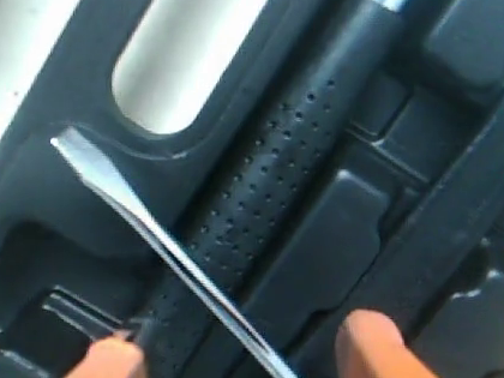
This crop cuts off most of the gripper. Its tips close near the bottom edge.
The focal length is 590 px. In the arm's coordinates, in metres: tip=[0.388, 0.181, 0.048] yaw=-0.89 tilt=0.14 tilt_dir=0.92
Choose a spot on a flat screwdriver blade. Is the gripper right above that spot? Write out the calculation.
Flat screwdriver blade: pixel (173, 253)
Where the gripper would land: (253, 302)
Gap right in the picture: about -0.019 m
Gap up in the picture: about 0.014 m
Picture right, in the arm's axes = (cos(yaw), sin(yaw)) = (cos(-0.89), sin(-0.89)) = (0.629, -0.777)
Picture up, in the arm's axes = (-sin(yaw), cos(yaw)) = (0.777, 0.629)
Move = gap right * picture right + gap up * picture up = -0.019 * (0.629, -0.777) + 0.014 * (0.777, 0.629) = (-0.001, 0.024) m
Goal = tip + move = (0.388, 0.181) + (-0.001, 0.024) = (0.387, 0.205) m
Distance to move = sqrt((-0.001)^2 + 0.024^2) = 0.024 m
Lined up (within 0.02 m)? 0.024 >= 0.02, so no
